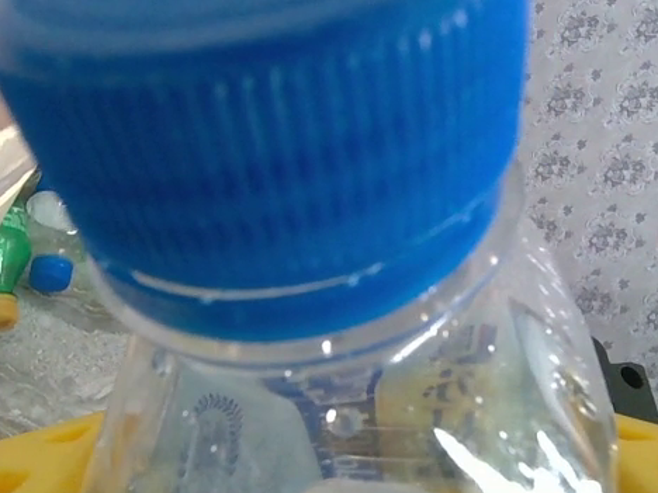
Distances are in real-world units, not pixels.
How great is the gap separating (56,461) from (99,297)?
1.443ft

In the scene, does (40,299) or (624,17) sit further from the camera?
(624,17)

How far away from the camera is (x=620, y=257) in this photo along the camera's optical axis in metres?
0.68

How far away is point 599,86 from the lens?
0.66 metres

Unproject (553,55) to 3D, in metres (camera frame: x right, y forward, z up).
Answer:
(0.286, 0.690, 0.244)

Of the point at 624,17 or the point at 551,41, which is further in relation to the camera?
the point at 551,41

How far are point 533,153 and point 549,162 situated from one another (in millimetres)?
23

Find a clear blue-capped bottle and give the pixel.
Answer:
(301,146)

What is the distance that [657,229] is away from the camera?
64.6cm

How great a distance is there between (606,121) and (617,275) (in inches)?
7.58

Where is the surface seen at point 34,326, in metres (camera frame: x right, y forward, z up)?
(-0.231, 0.434, -0.063)

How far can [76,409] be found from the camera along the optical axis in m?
0.42

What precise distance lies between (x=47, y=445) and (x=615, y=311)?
739mm

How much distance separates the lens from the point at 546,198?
72.7 cm

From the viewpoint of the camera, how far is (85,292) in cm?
47.6

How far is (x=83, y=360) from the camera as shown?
0.44m

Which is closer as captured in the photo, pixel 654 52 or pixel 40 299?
pixel 40 299

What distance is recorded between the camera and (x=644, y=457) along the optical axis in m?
0.07
